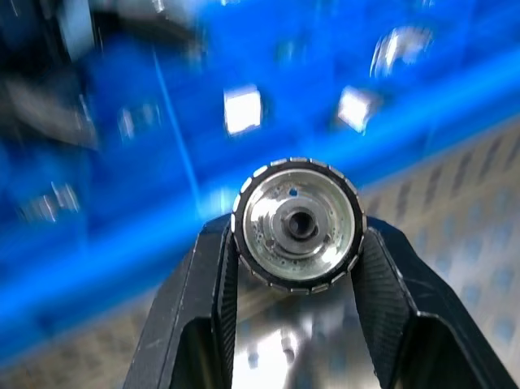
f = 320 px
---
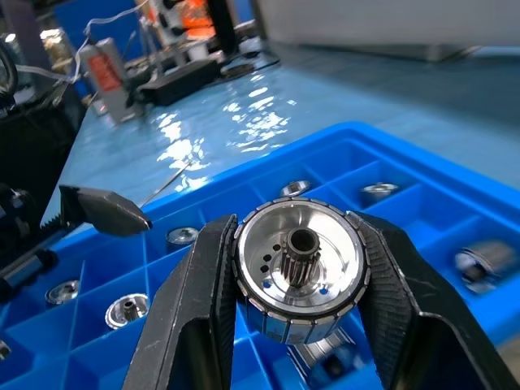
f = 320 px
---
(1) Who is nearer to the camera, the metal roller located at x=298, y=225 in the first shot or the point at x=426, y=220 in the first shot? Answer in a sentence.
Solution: It's the metal roller located at x=298, y=225 in the first shot.
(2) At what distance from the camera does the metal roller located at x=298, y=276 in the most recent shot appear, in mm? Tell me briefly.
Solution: Roughly 78 mm from the viewpoint.
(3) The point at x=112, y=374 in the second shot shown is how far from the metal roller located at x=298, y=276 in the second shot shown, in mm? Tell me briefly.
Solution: Around 175 mm, point to point.
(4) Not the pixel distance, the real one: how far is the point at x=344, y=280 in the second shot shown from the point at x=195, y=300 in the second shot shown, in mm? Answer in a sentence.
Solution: I get 36 mm.
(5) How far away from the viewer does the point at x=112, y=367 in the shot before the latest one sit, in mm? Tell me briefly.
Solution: Depth: 128 mm.
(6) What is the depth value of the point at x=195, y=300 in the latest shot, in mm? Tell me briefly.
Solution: Around 64 mm.
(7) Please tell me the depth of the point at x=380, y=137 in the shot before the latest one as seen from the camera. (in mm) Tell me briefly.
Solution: Somewhere near 120 mm.
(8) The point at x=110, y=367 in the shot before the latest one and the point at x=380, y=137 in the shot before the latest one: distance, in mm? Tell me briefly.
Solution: Somewhere around 141 mm.
